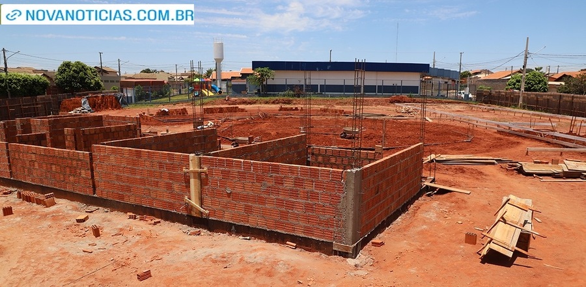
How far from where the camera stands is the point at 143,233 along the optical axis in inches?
313

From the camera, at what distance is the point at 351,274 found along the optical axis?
612 centimetres

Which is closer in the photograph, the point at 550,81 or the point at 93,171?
the point at 93,171

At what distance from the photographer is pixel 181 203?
8.21 metres

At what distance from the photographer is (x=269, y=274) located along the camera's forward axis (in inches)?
239

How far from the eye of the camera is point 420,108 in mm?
37656

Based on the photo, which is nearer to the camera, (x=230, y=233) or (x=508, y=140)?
(x=230, y=233)

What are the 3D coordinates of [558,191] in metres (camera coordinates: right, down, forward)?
(8.27, 1.48, 11.46)

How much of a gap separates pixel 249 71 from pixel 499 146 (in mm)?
57157

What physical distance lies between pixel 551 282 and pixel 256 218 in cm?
517

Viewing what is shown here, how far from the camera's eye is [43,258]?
6965 millimetres

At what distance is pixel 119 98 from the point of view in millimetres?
40000

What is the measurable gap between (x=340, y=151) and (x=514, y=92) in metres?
35.8

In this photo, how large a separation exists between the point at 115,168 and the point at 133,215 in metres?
1.23

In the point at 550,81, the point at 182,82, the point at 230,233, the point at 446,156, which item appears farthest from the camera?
the point at 182,82

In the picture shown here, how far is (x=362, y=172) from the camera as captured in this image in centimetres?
666

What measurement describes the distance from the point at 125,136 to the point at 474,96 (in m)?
47.2

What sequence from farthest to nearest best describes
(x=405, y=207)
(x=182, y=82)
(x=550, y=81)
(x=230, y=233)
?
1. (x=182, y=82)
2. (x=550, y=81)
3. (x=405, y=207)
4. (x=230, y=233)

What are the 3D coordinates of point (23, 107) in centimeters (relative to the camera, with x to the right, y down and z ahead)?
(-2115, -286, 2891)

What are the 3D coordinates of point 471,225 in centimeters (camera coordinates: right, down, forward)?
(410, 188, 845)

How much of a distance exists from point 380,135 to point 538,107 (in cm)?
2296

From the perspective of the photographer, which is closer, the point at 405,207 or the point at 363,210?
the point at 363,210

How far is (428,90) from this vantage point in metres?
60.2
